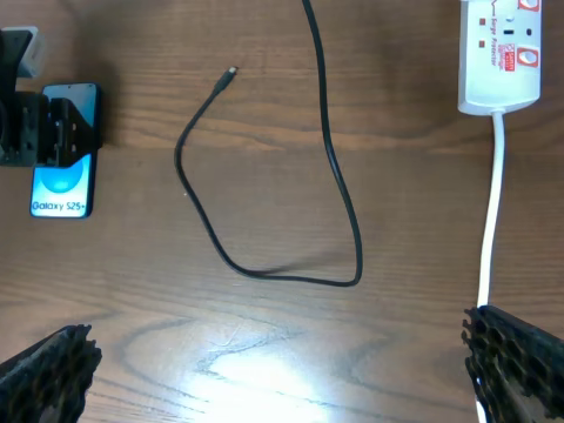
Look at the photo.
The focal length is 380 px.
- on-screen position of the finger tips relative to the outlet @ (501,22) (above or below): Below
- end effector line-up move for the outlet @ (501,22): Right 21.2 centimeters, then up 8.3 centimeters
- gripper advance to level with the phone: 32.0 centimeters
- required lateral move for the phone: Left
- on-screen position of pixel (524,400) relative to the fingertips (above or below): Below
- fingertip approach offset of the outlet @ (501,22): 31.5 centimeters
